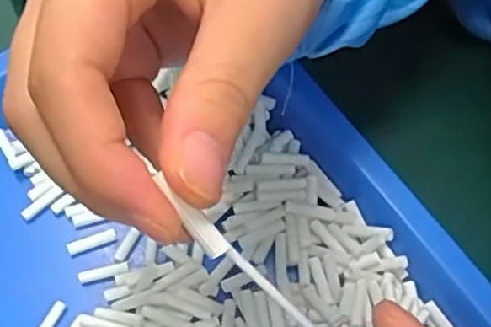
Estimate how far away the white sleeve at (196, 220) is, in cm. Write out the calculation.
Edges: (152, 170), (223, 256)
Physical size ≈ 2.4 cm
Apparent size = √((223 - 152)² + (256 - 170)²) = 112 px
Focal length ≈ 670 px
Depth = focal length × physical size / apparent size = 670 × 2.4 / 112 = 14.4 cm
